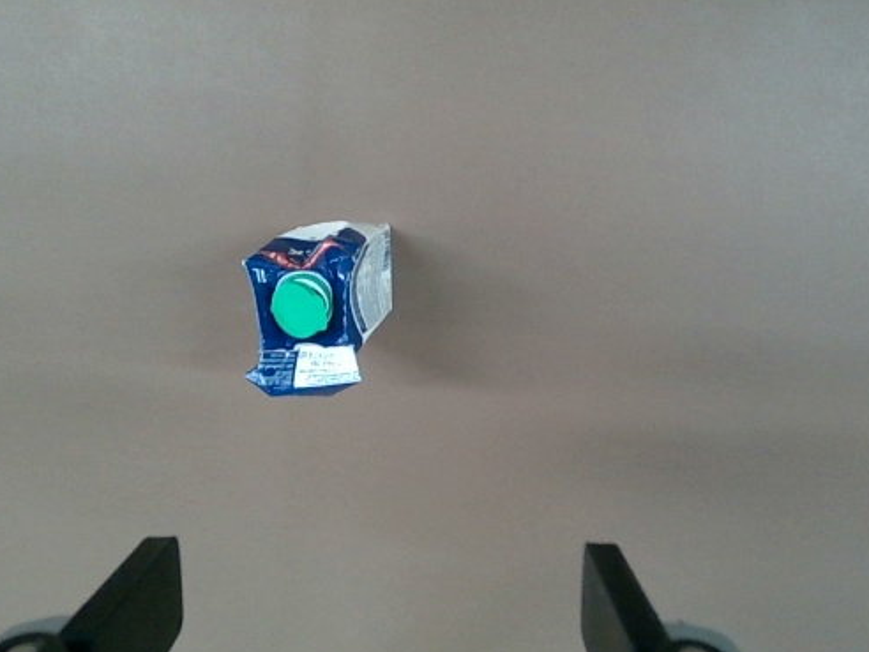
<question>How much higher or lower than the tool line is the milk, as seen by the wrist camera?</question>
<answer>The up/down offset of the milk from the tool axis, in the gripper's frame, is 39 millimetres up.</answer>
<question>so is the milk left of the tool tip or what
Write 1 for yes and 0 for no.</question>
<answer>1</answer>
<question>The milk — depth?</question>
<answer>The estimated depth of the milk from the camera is 355 millimetres.</answer>
